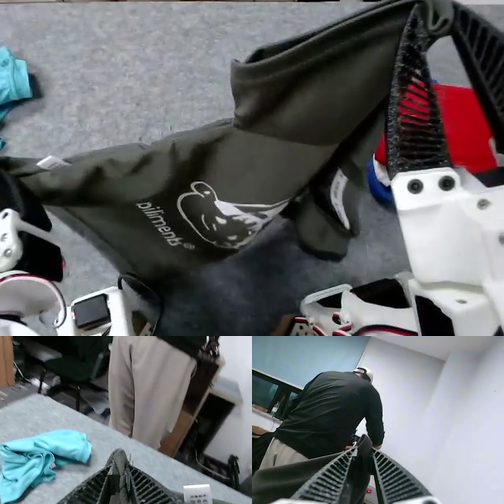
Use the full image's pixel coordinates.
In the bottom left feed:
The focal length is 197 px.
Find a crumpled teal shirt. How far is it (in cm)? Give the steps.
Location: (39, 455)
Edges: (27, 437), (49, 480)
Apparent span = sqrt((49 - 27)^2 + (480 - 437)^2) = 48 px
Actual span: about 11.7 cm
Distance = focal length * actual span / apparent span = 197 * 11.7 / 48 = 48.0 cm
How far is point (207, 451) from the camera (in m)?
1.603
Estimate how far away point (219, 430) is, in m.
1.487
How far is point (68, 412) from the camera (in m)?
0.705
